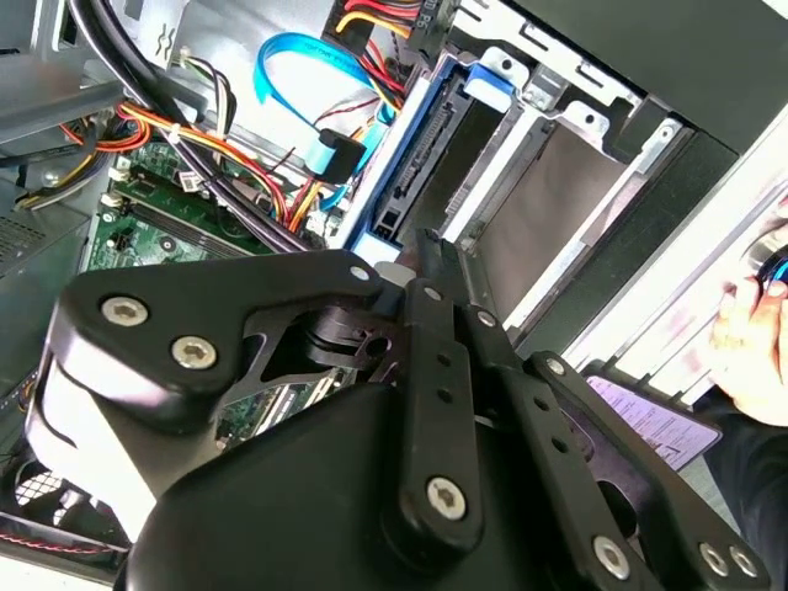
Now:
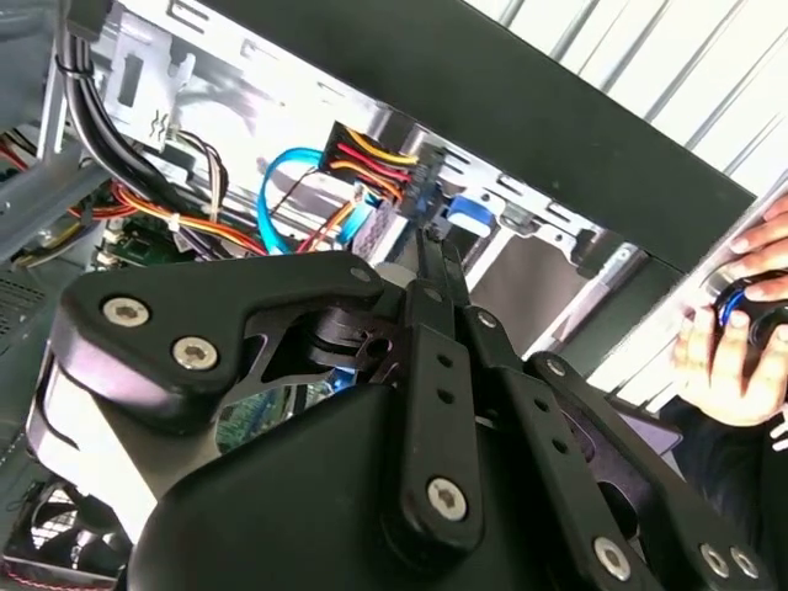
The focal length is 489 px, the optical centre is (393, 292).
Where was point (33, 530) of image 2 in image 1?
[17, 487]
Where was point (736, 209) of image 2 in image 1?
out of view
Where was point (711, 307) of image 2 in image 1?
[754, 278]
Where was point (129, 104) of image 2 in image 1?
[136, 16]
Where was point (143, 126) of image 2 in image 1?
[150, 42]
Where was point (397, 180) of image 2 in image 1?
[410, 20]
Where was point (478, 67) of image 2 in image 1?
out of view
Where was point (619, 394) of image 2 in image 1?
[651, 382]
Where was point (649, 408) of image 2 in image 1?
[684, 399]
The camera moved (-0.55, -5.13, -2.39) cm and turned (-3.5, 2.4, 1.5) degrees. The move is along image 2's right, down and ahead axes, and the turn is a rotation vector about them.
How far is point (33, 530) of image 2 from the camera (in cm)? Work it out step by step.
Same point in image 1: (17, 487)
Lens distortion: small
Corrected for the turn = (17, 487) rotated by (3.5, -2.4, -1.5) degrees = (-2, 469)
Shift in y = 469 − 530 = -61 px
Pixels from centre = 469 − 292 = 177 px
Depth = (focal length × move down − pixels from centre × move ahead) / shift = (489 × (-5.13) − 177 × (-2.39)) / (-61) = (-2508.57 − (-423.03)) / (-61) = -2085.54 / (-61) = 34.2 cm
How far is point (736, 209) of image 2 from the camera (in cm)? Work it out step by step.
Same point in image 1: out of view, so can't triangulate
Depth by eye ≈ 17.3 cm
